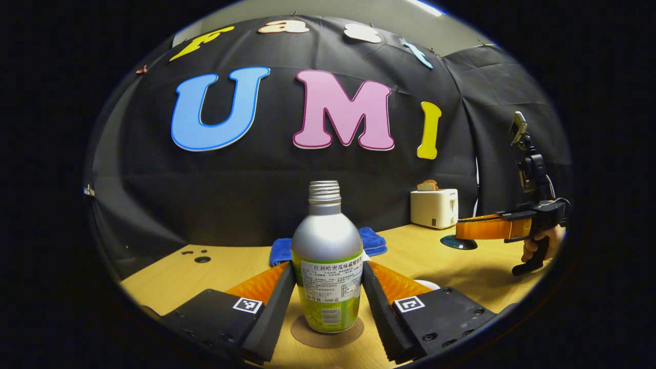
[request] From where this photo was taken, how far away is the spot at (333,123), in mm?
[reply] The z-distance from the camera to the spot at (333,123) is 494 mm.
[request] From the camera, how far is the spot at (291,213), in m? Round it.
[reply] The camera is separated from the spot at (291,213) by 0.50 m.
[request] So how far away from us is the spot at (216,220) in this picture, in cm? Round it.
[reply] The spot at (216,220) lies at roughly 43 cm from the camera.
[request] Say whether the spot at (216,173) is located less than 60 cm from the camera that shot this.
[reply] Yes
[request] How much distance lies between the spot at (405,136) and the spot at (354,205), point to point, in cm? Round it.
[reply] Measured in 3D, the distance from the spot at (405,136) to the spot at (354,205) is 38 cm.
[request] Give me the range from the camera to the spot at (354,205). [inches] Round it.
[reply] From the viewpoint of this photo, the spot at (354,205) is 22 in away.
